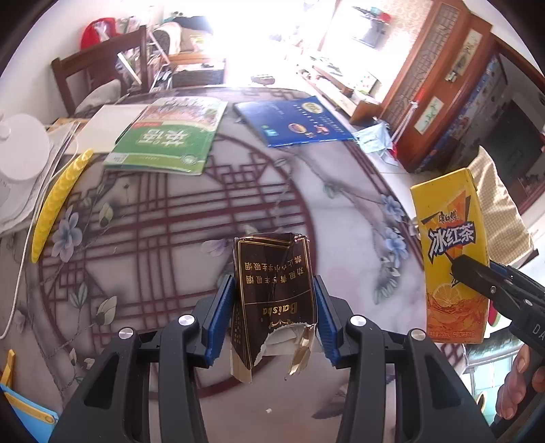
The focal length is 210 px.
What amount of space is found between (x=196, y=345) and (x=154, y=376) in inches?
6.48

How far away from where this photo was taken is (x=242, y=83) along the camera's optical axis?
215.5 centimetres

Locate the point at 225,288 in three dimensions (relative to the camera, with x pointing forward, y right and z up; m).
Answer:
(0.103, -0.024, -0.030)

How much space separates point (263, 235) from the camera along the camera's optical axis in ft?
0.394

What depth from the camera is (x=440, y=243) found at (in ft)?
0.389

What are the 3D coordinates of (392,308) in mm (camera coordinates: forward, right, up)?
(252, 174, -114)

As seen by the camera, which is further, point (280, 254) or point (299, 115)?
point (299, 115)

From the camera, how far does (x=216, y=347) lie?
0.073m

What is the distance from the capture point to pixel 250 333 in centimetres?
9.8

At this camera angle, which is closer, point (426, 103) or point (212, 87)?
point (212, 87)

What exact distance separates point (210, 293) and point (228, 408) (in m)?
0.130

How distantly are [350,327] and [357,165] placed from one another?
0.407 m

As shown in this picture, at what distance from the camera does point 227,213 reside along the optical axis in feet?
0.894

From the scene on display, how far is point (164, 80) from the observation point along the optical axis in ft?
3.088

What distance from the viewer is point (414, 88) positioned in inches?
58.10

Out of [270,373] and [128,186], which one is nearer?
[270,373]

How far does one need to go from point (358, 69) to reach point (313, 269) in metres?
3.223

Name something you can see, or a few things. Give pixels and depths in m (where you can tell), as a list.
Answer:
- torn dark cigarette pack (273, 290): 0.109 m
- green book (167, 140): 0.305 m
- blue book (292, 123): 0.420 m
- wooden chair (102, 78)
- yellow curved strip (58, 201)
- wooden cabinet (435, 75)
